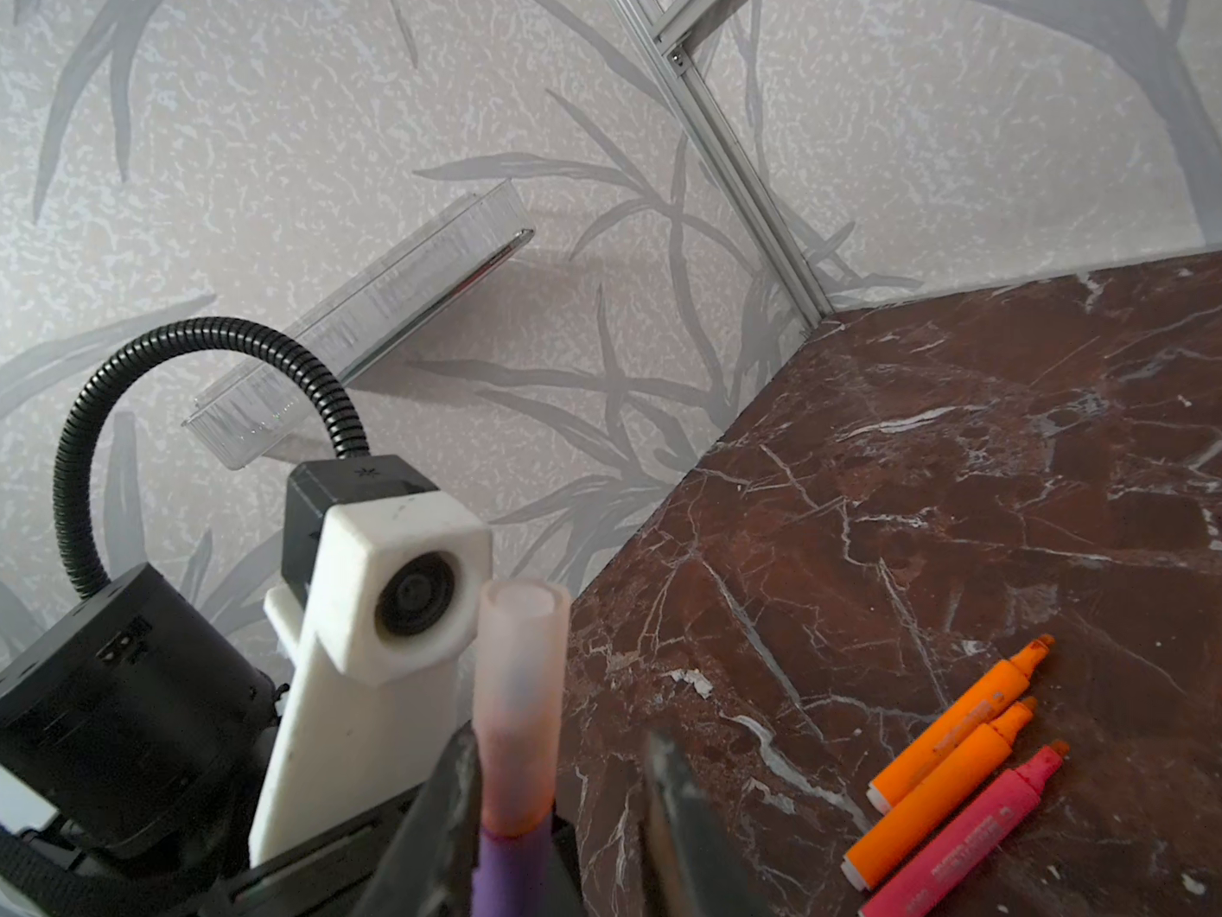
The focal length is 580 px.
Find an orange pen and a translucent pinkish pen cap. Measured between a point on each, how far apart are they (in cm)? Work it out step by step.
Orange pen: pixel (964, 770), depth ≈ 28.1 cm
Translucent pinkish pen cap: pixel (497, 709), depth ≈ 9.7 cm
Gap across the image ≈ 23.7 cm
Depth gap = 28.1 − 9.7 = 18.4 cm
Straight-line distance = √(gap across the image² + depth gap²) = √(23.7² + 18.4²) = 30.0 cm
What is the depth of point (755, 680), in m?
0.415
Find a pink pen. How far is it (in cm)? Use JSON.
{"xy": [1009, 799], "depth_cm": 26.2}
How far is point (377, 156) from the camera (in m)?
0.628
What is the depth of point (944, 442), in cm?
46.7
